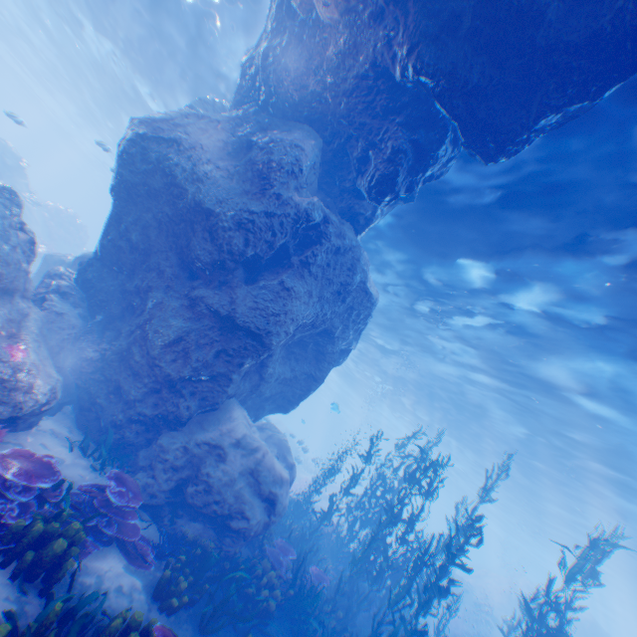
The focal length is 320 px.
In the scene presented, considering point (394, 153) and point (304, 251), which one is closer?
point (394, 153)

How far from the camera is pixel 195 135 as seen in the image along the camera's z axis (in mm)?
8688

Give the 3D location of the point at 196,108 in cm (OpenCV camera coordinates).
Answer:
(-445, -765, 1162)

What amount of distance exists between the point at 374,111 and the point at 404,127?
0.93 metres

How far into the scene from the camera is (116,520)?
653cm

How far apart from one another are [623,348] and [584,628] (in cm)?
3059

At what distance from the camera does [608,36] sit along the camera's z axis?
5.08m

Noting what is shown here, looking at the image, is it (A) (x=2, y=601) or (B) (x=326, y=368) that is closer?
(A) (x=2, y=601)

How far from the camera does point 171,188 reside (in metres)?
8.24

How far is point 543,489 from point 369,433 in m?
44.8

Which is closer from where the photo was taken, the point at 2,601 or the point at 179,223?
the point at 2,601

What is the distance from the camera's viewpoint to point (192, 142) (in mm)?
8531

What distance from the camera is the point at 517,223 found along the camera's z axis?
973cm

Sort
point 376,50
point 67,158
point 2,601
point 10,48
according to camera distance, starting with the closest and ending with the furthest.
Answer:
point 2,601 < point 376,50 < point 10,48 < point 67,158

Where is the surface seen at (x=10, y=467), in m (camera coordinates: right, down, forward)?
(-4.52, 2.18, 4.68)

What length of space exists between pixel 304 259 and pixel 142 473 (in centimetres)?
706

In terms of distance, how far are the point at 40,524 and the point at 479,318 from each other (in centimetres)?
1515

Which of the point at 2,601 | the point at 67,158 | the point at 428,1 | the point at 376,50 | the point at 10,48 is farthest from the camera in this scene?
the point at 67,158

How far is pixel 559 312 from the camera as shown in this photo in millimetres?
11070

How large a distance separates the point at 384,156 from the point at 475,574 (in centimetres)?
4216

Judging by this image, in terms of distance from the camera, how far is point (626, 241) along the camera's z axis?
318 inches

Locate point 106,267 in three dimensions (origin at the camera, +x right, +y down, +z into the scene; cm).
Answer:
(-611, -148, 920)

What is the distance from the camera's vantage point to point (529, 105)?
6250 millimetres
